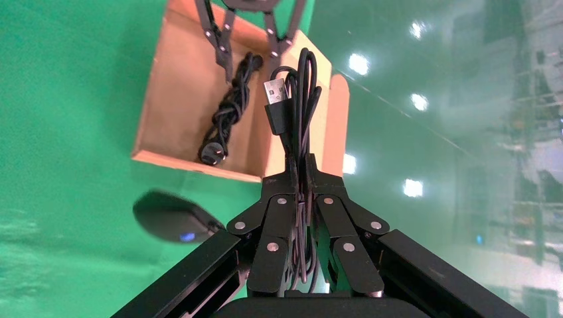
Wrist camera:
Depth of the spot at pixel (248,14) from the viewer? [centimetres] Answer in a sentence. The z-distance from the camera to the spot at pixel (248,14) is 50.8 cm.
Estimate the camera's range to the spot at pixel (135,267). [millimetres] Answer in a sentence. The range from the camera to the spot at pixel (135,267) is 367 mm.
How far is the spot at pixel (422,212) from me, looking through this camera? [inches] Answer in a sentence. Along the camera's viewing axis, the spot at pixel (422,212) is 34.5 in out.
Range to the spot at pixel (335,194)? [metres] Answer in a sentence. The estimated depth of the spot at pixel (335,194) from the camera is 0.121 m.
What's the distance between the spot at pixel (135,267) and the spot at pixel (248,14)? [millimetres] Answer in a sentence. Going straight from the spot at pixel (135,267) to the spot at pixel (248,14) covers 439 mm.
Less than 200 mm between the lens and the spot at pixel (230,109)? No.
